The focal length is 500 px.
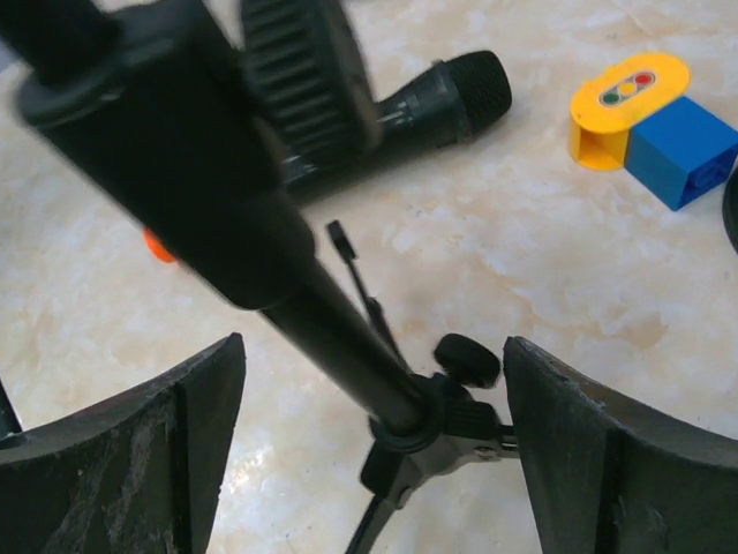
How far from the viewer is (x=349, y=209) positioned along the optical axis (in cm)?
31.8

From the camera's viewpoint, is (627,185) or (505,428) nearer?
(505,428)

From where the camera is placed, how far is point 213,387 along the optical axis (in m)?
0.12

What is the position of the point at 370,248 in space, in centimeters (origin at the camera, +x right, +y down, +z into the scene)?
(0.1, -1.7, 29.8)

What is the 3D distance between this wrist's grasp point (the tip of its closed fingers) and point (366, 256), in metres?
0.15

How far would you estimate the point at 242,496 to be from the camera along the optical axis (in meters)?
0.25

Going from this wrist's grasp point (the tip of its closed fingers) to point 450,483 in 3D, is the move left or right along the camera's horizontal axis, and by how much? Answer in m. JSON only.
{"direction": "right", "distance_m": 0.035}

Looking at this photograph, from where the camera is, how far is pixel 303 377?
0.27 m

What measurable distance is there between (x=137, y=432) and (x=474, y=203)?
239 millimetres

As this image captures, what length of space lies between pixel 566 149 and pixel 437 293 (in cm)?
11.6

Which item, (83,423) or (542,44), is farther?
(542,44)

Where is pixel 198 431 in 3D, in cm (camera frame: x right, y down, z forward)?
(-3.8, 3.4, 11.2)

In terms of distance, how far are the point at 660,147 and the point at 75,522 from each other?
0.858 feet

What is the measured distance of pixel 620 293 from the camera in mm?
238

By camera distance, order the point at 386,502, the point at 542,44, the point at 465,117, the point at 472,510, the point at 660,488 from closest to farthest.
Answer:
the point at 660,488 < the point at 386,502 < the point at 472,510 < the point at 465,117 < the point at 542,44

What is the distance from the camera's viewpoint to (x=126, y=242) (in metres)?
0.37

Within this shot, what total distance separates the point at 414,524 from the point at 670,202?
201 mm

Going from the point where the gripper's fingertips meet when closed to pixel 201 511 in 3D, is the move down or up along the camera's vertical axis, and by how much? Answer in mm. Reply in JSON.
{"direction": "down", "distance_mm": 32}

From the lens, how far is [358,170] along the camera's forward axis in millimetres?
303

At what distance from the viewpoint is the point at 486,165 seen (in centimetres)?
30.0

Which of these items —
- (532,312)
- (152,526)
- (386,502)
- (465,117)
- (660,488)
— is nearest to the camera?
(660,488)

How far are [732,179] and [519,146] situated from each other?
11.2cm

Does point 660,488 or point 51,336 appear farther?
point 51,336

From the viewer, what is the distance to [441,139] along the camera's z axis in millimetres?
294

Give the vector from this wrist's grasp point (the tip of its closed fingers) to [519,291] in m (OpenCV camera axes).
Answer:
(0.076, -0.014, 0.107)

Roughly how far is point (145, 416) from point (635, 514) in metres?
0.08

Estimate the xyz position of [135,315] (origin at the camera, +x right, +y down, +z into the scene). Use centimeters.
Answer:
(-15.4, 2.5, 33.4)
